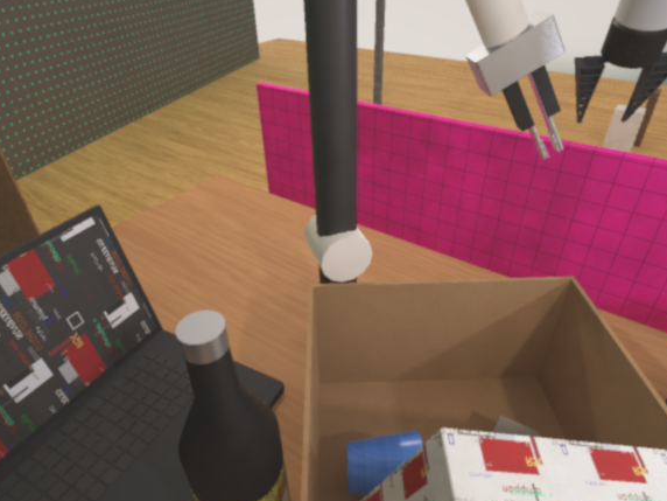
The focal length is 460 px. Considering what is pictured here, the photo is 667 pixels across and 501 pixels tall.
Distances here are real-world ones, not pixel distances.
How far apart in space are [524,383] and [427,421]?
0.482 ft

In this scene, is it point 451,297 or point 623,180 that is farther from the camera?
point 623,180

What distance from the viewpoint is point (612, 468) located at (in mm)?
280

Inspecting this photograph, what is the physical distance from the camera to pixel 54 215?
2.321m

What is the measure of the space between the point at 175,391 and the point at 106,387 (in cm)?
9.6

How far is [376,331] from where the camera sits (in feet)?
1.831

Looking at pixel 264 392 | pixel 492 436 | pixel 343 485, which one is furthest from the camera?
pixel 264 392

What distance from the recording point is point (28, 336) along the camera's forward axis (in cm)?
53.0

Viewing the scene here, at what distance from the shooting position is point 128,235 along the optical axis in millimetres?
935

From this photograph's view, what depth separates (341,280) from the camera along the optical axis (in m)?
0.589

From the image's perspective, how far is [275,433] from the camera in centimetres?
34.2

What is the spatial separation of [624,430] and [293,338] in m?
0.422

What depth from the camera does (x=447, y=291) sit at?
52.4 centimetres

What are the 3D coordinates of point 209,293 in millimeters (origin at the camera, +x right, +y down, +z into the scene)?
(-211, 73, 776)

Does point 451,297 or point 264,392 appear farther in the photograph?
point 264,392

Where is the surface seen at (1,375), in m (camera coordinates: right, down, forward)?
(-0.371, 0.140, 0.509)

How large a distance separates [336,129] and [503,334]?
12.61 inches
